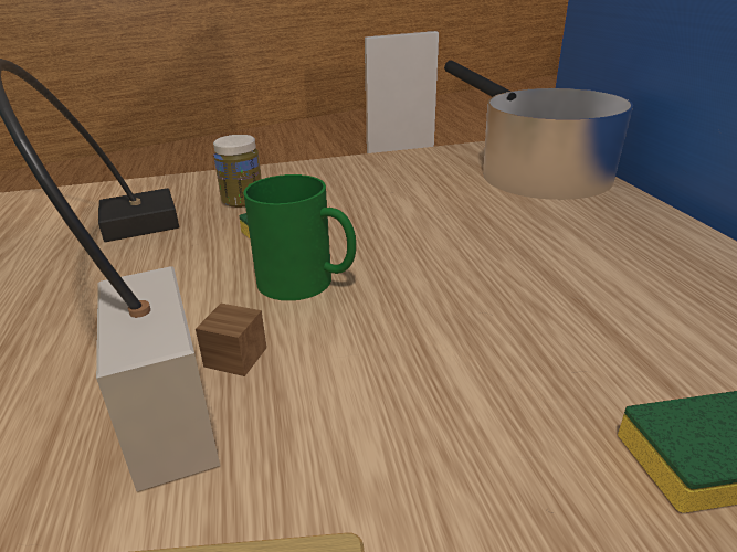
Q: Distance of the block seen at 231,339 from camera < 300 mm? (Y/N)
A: N.
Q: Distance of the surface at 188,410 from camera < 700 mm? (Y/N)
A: Y.
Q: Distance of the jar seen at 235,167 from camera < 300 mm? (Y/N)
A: N.
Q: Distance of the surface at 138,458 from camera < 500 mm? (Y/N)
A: Y.
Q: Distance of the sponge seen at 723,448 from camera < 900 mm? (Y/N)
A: Y.
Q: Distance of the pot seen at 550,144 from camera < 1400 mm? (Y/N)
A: Y.
